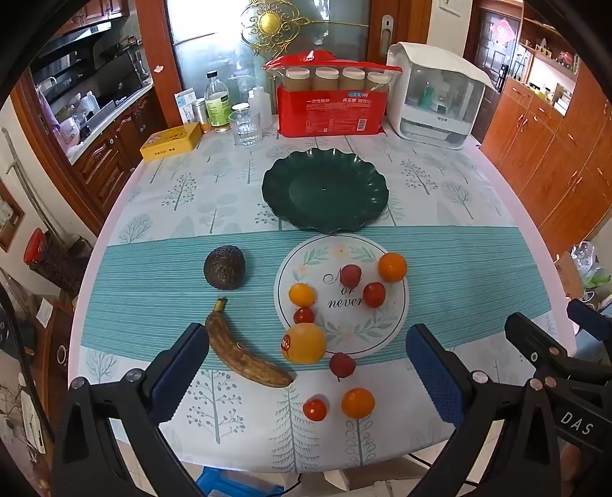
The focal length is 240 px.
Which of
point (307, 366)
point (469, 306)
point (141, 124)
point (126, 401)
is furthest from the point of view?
point (141, 124)

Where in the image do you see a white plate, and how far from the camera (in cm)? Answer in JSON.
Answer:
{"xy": [340, 294], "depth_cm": 34.1}

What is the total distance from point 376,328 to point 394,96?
0.622 metres

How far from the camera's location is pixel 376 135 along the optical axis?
58.8 centimetres

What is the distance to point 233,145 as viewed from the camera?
563mm

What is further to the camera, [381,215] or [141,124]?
[141,124]

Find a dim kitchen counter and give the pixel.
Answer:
(112, 116)

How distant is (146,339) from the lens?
0.296m

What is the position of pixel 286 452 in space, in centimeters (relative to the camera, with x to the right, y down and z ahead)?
(-2.3, 24.4, 22.3)

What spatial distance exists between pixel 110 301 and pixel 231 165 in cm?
40.4

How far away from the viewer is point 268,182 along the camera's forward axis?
439 millimetres

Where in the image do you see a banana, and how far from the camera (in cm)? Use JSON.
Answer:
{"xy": [243, 354], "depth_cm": 26.6}

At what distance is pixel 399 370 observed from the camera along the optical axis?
0.913 feet

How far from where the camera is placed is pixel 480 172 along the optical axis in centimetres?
52.3

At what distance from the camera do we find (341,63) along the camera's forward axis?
15.93 inches

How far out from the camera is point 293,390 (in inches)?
10.64

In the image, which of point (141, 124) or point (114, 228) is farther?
point (141, 124)

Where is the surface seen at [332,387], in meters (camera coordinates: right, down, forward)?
(0.036, 0.167, 0.271)

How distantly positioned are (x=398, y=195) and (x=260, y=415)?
46.8 cm

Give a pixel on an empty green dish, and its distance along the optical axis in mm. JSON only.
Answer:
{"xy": [325, 190], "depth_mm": 446}

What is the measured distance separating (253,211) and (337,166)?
210 mm
